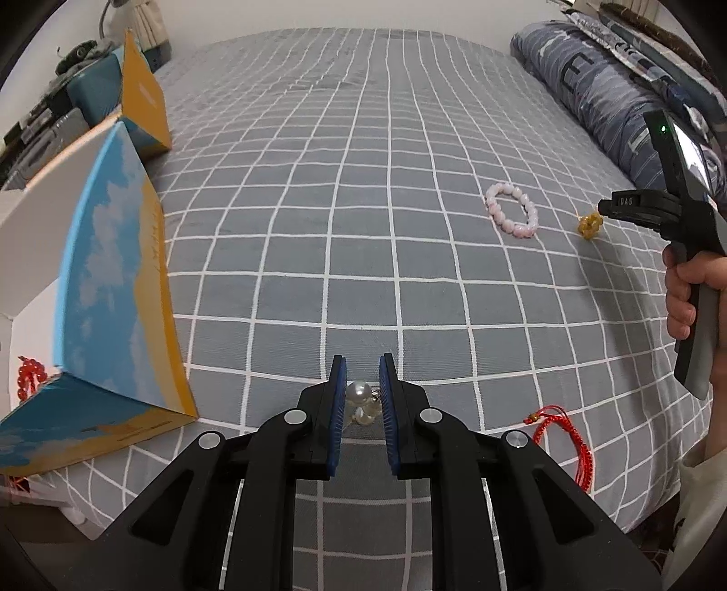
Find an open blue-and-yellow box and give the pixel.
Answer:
[114, 296]

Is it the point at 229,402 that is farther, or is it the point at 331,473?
the point at 229,402

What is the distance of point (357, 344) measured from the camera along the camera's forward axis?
0.176m

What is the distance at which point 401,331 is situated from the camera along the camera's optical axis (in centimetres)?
18.1

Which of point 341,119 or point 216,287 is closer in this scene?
point 216,287

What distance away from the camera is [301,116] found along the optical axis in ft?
1.146

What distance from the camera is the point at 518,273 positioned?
0.209 metres

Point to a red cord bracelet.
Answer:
(568, 437)

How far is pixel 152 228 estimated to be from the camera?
0.189 metres

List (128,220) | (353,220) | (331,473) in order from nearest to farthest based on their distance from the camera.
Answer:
(331,473)
(128,220)
(353,220)

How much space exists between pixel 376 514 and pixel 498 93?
2.694 ft

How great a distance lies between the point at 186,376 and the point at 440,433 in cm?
17.2

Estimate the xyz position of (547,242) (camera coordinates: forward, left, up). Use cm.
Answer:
(23.1, -18.6, 5.6)

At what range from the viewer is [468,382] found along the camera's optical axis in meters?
0.164

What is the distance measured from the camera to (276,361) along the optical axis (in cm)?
16.9

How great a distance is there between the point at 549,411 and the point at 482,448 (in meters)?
0.136

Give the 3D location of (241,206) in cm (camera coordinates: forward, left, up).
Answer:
(23.4, 11.2, 8.6)

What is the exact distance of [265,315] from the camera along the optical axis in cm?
18.3

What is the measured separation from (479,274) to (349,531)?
0.657ft
